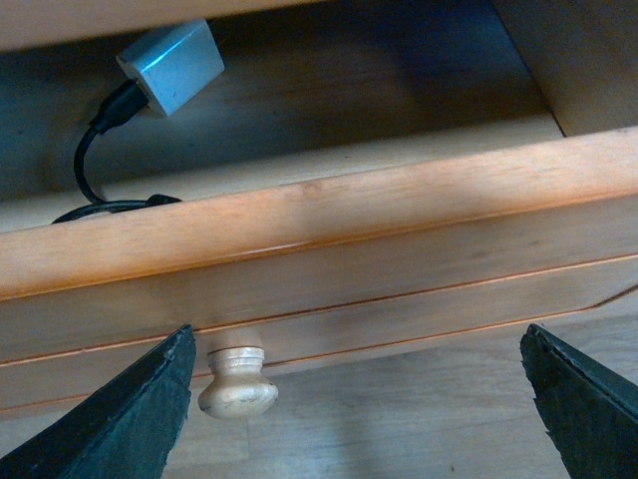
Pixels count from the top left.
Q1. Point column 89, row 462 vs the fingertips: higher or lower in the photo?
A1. Lower

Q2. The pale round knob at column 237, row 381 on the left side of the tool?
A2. Yes

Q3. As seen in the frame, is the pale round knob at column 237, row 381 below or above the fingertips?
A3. Below

